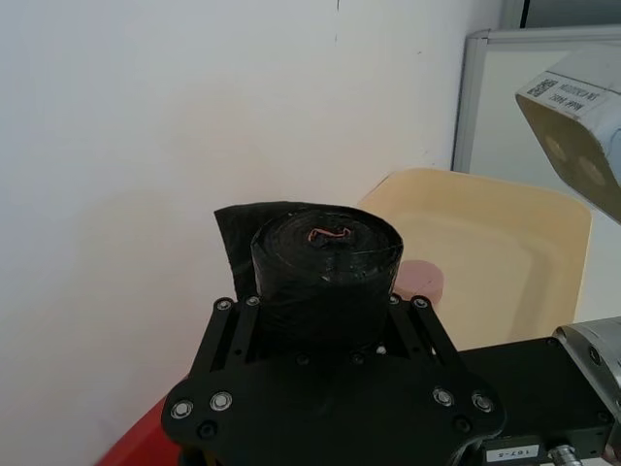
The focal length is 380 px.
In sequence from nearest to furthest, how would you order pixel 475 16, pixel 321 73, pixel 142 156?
pixel 142 156, pixel 321 73, pixel 475 16

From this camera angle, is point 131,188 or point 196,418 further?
point 131,188

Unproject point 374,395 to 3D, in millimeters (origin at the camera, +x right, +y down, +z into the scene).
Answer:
(18, 46, 109)

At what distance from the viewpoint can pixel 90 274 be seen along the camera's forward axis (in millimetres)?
220

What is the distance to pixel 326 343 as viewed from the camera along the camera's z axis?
5.07 inches

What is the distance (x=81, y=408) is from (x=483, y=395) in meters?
0.241

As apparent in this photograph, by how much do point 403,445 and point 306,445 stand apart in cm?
2.4

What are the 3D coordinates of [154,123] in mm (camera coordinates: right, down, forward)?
(-93, -66, 227)

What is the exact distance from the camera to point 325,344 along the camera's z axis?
0.129 m

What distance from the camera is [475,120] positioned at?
28.03 inches

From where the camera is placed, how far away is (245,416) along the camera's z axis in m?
0.102

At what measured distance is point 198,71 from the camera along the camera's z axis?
0.792ft

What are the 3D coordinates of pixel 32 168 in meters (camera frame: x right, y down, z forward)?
(-0.133, -0.032, 0.181)

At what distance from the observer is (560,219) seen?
0.481 m

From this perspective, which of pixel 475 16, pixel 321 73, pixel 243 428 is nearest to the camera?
pixel 243 428

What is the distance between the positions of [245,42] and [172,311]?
0.200 metres

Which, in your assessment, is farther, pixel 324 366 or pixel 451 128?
pixel 451 128

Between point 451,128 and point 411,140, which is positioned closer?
point 411,140

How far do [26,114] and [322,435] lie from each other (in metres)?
0.187

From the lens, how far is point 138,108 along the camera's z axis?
216 mm

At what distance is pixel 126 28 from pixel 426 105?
49.1cm

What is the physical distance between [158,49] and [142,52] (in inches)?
0.43

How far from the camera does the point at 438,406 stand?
104 millimetres
